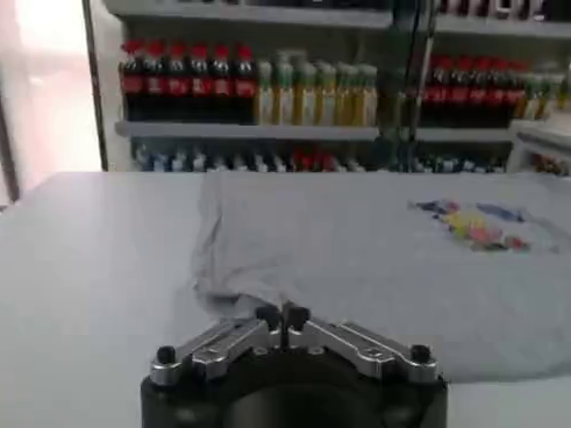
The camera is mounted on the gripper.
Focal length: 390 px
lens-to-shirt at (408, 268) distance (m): 0.36
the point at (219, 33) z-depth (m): 1.46
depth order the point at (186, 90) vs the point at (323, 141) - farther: point at (323, 141)
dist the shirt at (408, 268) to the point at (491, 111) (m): 1.34
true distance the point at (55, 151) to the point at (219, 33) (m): 1.00
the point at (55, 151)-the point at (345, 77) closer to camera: point at (345, 77)
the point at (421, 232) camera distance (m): 0.43
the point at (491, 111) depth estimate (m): 1.45
